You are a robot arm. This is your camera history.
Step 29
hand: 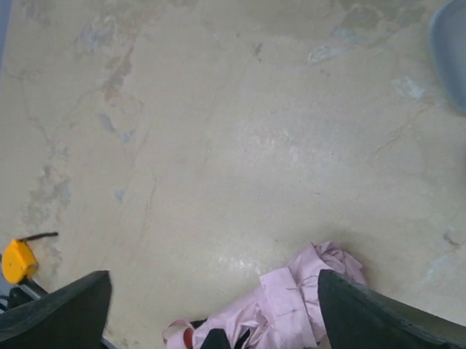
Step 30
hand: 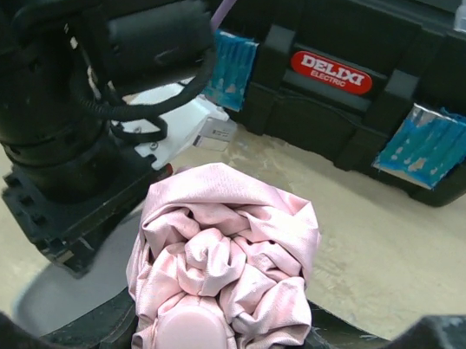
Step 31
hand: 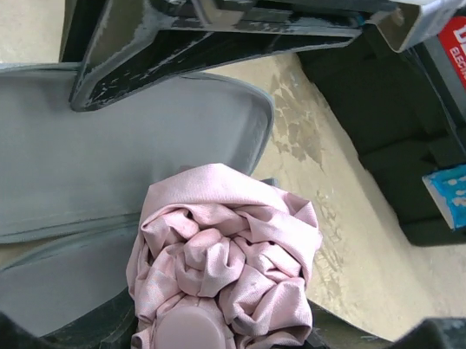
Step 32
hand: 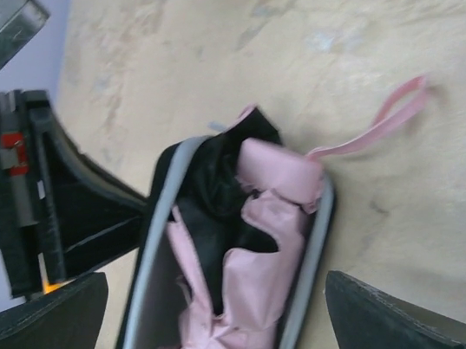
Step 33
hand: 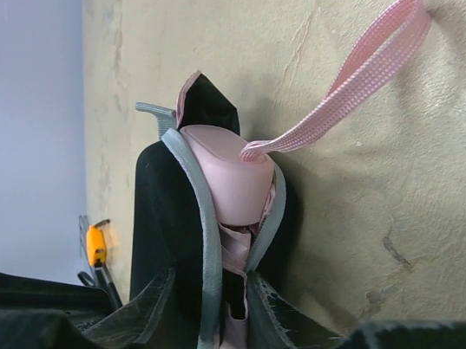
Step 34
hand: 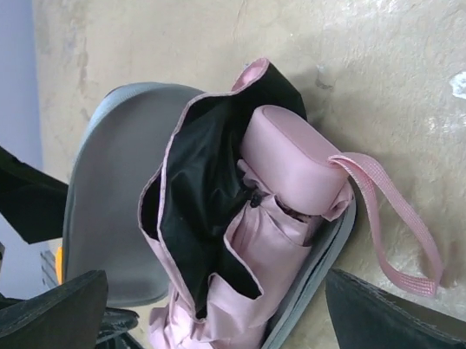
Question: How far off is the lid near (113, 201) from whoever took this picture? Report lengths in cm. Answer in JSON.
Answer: {"answer_cm": 22}

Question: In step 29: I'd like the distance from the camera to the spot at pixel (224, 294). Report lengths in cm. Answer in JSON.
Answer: {"answer_cm": 37}

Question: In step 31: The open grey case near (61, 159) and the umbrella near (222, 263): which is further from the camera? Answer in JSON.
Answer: {"answer": "open grey case"}

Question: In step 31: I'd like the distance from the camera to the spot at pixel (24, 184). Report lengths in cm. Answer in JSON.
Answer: {"answer_cm": 18}

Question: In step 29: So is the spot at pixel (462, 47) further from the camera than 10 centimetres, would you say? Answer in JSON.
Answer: {"answer": true}

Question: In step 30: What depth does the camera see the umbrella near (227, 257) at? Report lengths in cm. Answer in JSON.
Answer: {"answer_cm": 9}

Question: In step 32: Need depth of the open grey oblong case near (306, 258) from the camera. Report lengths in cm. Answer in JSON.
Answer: {"answer_cm": 21}

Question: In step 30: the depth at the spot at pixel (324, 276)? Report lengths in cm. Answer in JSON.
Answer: {"answer_cm": 40}

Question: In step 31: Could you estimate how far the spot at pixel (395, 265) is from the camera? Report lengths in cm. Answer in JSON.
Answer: {"answer_cm": 42}

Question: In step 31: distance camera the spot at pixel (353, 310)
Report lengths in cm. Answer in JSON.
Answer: {"answer_cm": 35}

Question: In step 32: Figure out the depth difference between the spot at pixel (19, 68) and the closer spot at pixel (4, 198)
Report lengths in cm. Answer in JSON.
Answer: {"answer_cm": 52}

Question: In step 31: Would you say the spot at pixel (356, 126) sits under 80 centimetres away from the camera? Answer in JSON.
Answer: {"answer": true}

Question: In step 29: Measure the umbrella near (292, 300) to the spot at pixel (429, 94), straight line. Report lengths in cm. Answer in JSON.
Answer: {"answer_cm": 18}

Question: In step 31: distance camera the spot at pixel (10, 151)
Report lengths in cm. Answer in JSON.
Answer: {"answer_cm": 16}

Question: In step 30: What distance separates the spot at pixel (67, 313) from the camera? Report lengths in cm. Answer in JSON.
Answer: {"answer_cm": 35}

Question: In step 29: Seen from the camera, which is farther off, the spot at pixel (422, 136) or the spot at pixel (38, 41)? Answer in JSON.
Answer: {"answer": "spot at pixel (38, 41)"}

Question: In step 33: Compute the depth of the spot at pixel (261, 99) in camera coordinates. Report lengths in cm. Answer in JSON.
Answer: {"answer_cm": 18}

